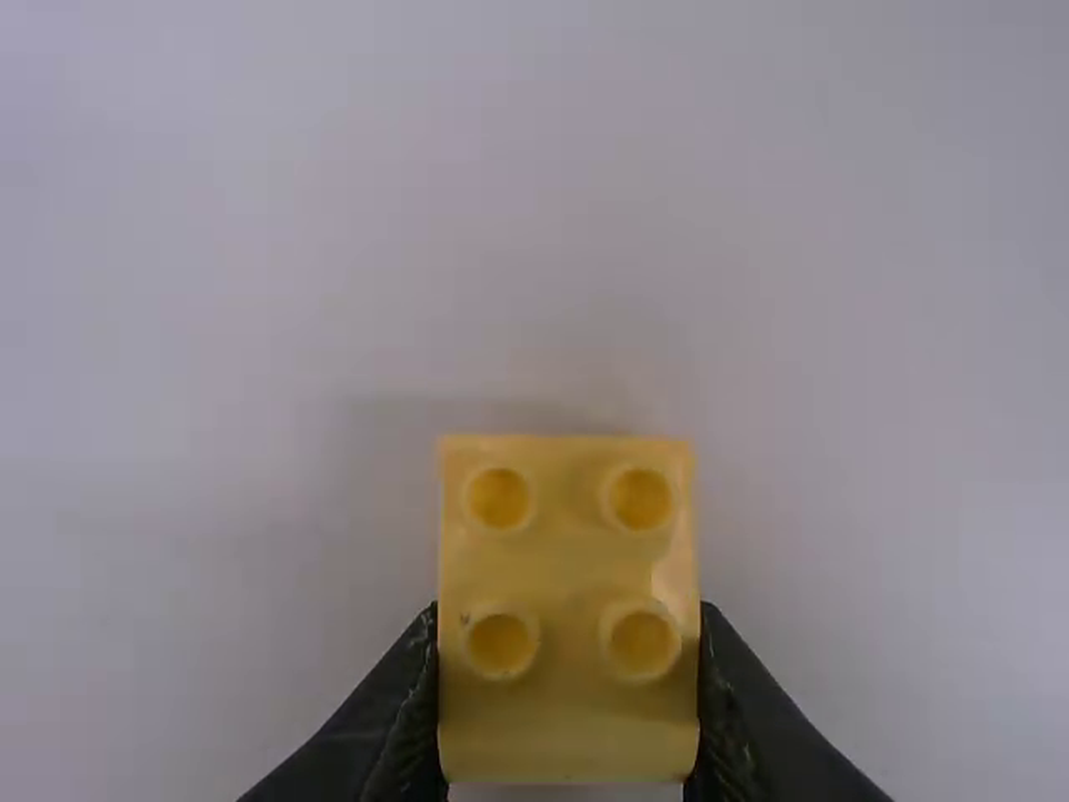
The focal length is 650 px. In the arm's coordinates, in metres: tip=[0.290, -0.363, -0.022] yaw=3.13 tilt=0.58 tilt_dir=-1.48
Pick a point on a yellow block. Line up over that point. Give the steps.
Yellow block: at (570, 567)
Spot straight below the gripper: (552, 643)
Error right in the picture ≈ 0.004 m
Error up in the picture ≈ 0.013 m
Picture right, in the arm's axes = (cos(yaw), sin(yaw)) = (cos(3.13), sin(3.13)) = (-1.000, 0.012)
Picture up, in the arm's axes = (-sin(yaw), cos(yaw)) = (-0.012, -1.000)
Move = error right × picture right + error up × picture up = 0.004 × (-1.000, 0.012) + 0.013 × (-0.012, -1.000) = (-0.004, -0.013) m
New position = tip + move = (0.290, -0.363) + (-0.004, -0.013) = (0.286, -0.376) m
Length of the move = √((-0.004)² + (-0.013)²) = 0.014 m
Lined up before the move (within 0.02 m)? 0.014 < 0.02, so yes
